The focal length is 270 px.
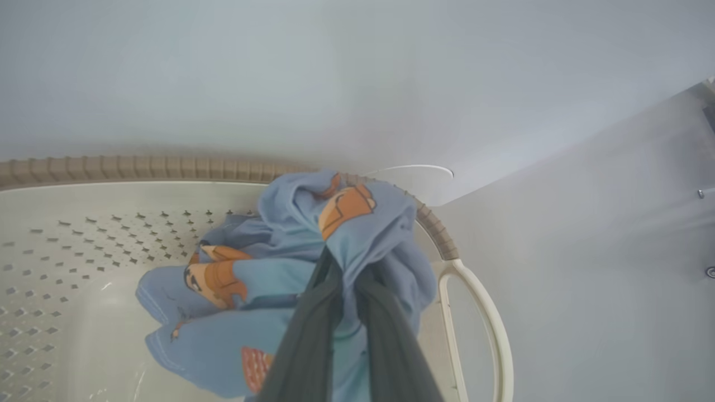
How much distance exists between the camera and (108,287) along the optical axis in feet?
0.741

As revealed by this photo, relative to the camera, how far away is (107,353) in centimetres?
21.9

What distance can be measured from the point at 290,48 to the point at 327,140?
0.217 ft

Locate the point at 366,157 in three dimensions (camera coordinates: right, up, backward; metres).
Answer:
(0.007, 0.040, -0.192)

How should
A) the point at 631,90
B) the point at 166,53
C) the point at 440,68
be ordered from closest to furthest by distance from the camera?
1. the point at 166,53
2. the point at 440,68
3. the point at 631,90

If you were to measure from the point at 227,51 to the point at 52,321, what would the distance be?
0.237 metres

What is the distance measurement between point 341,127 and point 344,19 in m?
0.063

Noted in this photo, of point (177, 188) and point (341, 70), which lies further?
point (177, 188)

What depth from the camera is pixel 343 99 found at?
0.133 meters

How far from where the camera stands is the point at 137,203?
0.517 feet

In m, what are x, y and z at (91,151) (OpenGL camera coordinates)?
(-0.142, 0.035, -0.141)

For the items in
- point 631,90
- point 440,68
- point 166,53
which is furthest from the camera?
point 631,90

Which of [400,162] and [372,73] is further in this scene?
[400,162]

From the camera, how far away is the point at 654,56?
0.127 m

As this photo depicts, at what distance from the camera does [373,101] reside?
0.447ft

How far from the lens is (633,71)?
0.137m

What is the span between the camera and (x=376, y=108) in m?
0.142

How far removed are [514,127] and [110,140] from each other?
235 mm

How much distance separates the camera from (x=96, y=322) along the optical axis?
0.220 m

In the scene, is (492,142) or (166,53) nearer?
(166,53)

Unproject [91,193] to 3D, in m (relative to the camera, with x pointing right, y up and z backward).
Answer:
(-0.140, 0.012, -0.140)

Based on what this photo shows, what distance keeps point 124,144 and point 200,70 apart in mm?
74

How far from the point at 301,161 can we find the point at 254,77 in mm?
74
